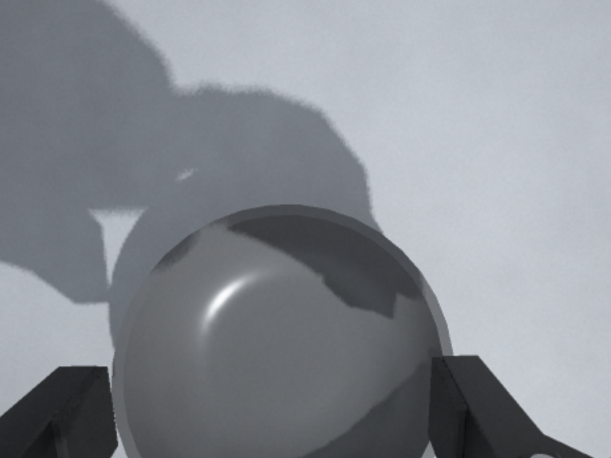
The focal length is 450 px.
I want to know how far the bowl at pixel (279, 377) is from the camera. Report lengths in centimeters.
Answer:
Approximately 14.0 cm.
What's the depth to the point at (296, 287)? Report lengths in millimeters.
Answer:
Looks like 142 mm.
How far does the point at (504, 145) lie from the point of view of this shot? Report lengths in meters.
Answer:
Looks like 0.149 m.
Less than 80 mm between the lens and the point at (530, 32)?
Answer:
No.
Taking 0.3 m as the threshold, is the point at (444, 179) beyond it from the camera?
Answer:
No.
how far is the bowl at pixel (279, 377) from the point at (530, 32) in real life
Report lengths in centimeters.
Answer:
14.5 cm or so.
